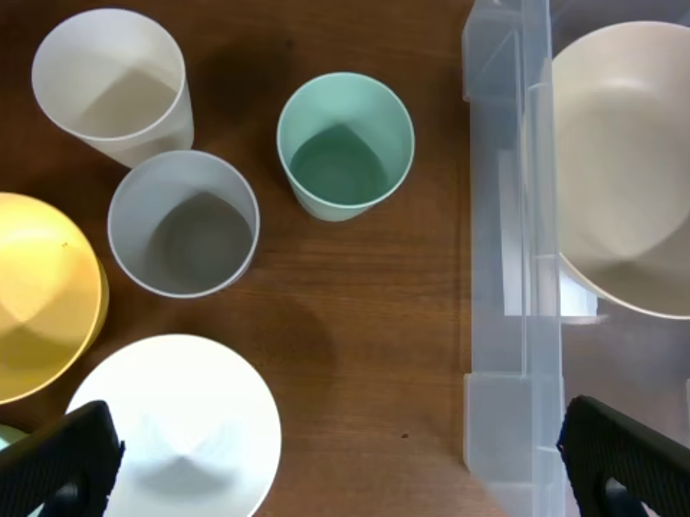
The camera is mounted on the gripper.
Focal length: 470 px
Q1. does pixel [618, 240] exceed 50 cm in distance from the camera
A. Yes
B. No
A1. B

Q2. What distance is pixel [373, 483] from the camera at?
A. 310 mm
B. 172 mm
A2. A

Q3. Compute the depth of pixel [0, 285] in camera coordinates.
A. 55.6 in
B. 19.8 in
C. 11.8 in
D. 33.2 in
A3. C

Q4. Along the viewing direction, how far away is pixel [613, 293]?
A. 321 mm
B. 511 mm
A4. A

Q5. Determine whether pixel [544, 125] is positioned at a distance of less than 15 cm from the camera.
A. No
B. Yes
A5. A

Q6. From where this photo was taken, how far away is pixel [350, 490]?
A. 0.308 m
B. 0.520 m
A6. A

